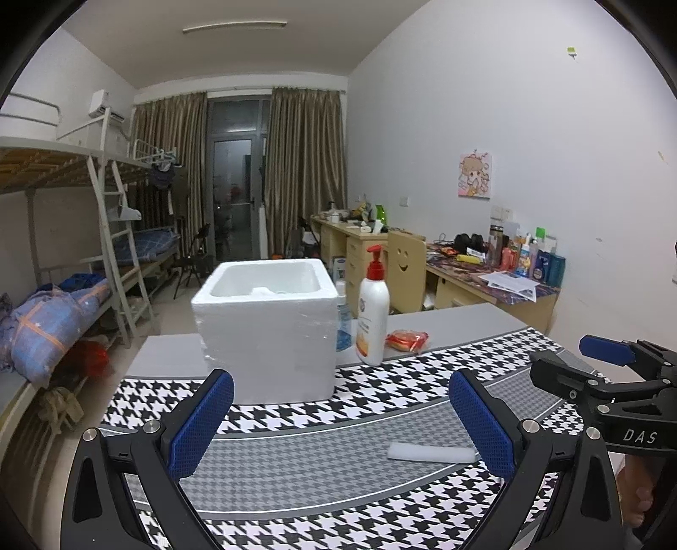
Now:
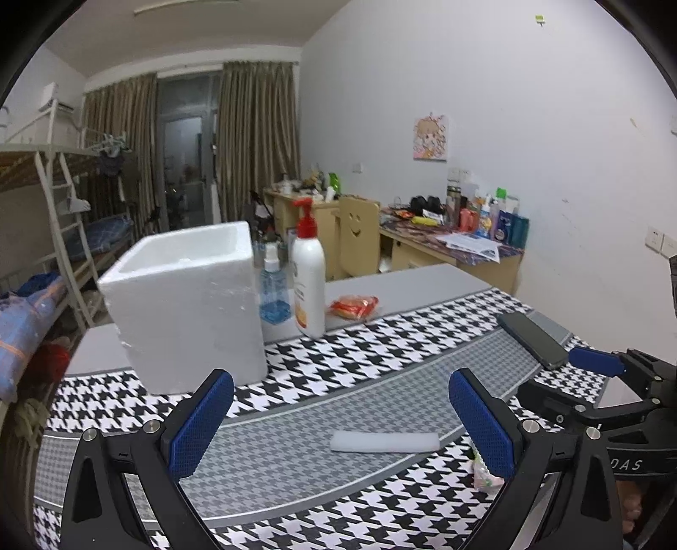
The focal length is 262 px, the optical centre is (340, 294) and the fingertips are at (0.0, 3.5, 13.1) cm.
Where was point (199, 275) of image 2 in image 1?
[293, 307]
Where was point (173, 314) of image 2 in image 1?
[262, 337]
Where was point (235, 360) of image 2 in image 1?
[309, 380]
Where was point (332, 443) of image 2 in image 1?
[389, 452]
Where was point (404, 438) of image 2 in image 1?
[447, 451]
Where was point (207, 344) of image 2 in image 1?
[288, 364]
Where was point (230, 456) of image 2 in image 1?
[300, 459]
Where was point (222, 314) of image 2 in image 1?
[305, 341]
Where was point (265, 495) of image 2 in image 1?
[330, 492]
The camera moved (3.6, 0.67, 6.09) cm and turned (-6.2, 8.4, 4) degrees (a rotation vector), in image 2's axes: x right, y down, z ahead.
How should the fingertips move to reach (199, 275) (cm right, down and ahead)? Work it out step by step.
In image 1: (293, 307)
Lens distortion: too large to triangulate
Depth by eye ~ 21.7 cm
Right of the camera ~ -13.0 cm
Down from the camera ~ -1.8 cm
From the fingertips = (right, down, depth) - fingertips = (-13.0, -1.8, 21.7) - (0.0, 3.5, 13.1) = (-13.0, -5.3, 8.6) cm
Between the fingers? no
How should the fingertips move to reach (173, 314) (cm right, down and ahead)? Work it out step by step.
In image 1: (262, 337)
Lens distortion: too large to triangulate
Depth by eye ~ 22.2 cm
Right of the camera ~ -16.6 cm
Down from the camera ~ 1.9 cm
From the fingertips = (right, down, depth) - fingertips = (-16.6, 1.9, 22.2) - (0.0, 3.5, 13.1) = (-16.6, -1.6, 9.1) cm
Between the fingers? no
